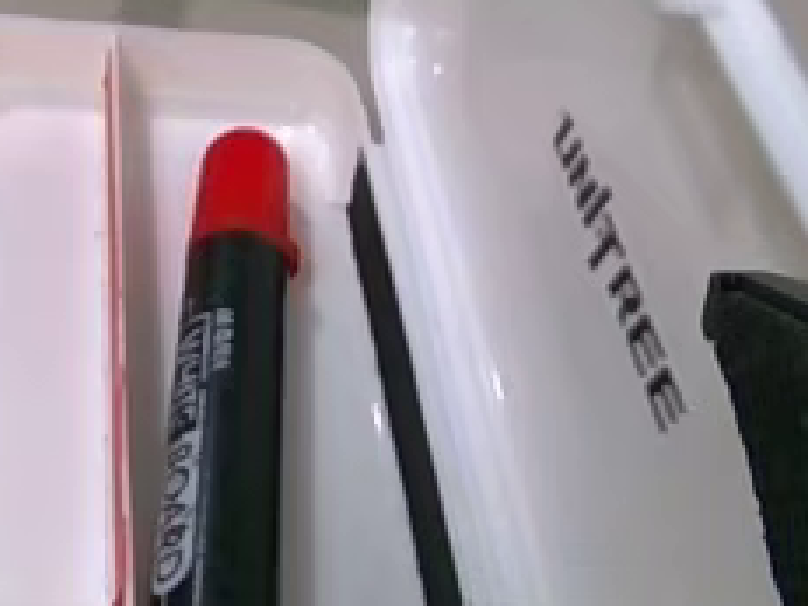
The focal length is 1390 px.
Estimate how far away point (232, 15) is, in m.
0.31
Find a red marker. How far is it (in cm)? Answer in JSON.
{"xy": [215, 579], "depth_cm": 18.4}
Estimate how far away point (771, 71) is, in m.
0.14
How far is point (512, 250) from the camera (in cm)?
20.9
